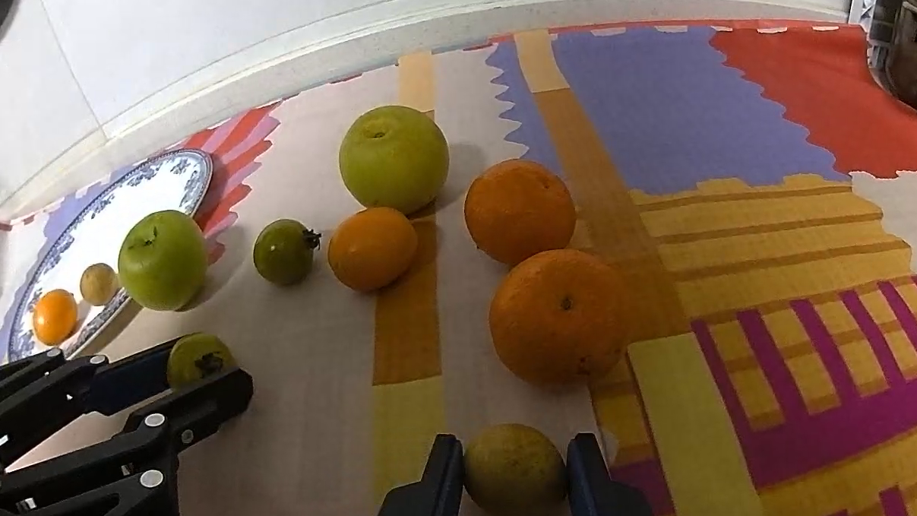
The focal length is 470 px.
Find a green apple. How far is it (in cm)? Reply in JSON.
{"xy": [391, 154], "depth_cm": 17.6}
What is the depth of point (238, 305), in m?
0.19
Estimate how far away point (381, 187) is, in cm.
18.3
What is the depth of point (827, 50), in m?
0.28
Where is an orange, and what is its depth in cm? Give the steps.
Position in the image: (560, 308)
Edge pixels: (489, 323), (626, 310)
Size in pixels = sqrt((626 - 489)**2 + (323 - 310)**2) = 138 px
Real size ~ 3.9 cm
Depth = focal length * real size / size in pixels = 470 * 3.9 / 138 = 13.3 cm
